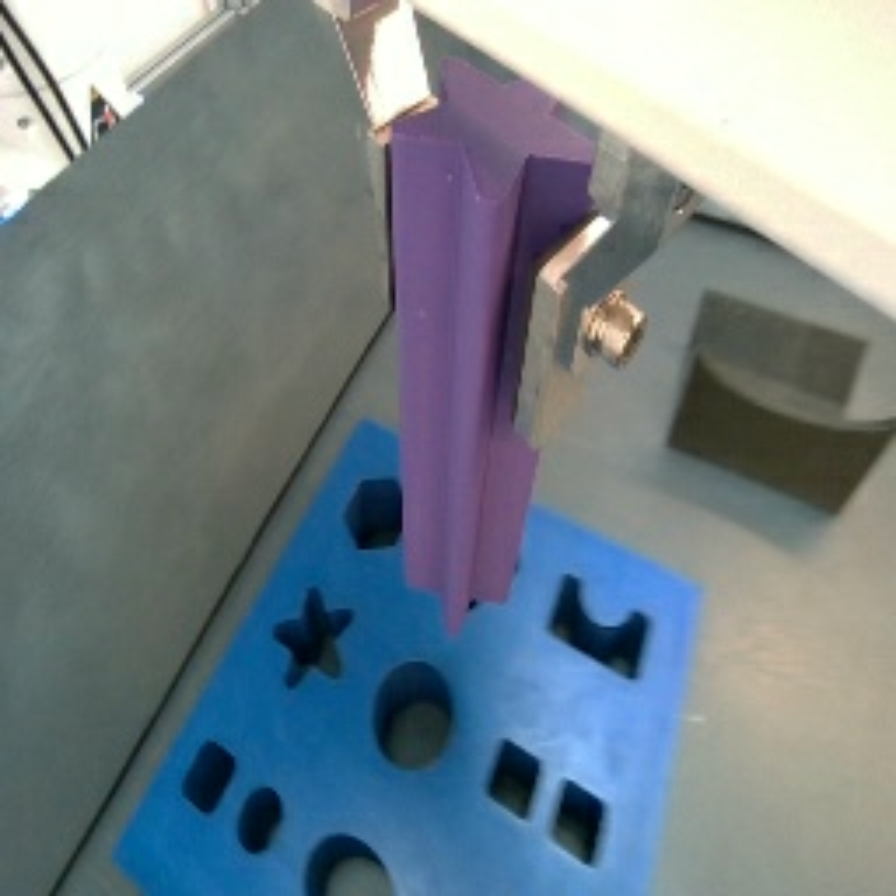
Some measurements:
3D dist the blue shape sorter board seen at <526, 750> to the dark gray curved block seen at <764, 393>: 30.0 centimeters
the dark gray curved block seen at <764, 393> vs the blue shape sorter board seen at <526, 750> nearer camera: the blue shape sorter board
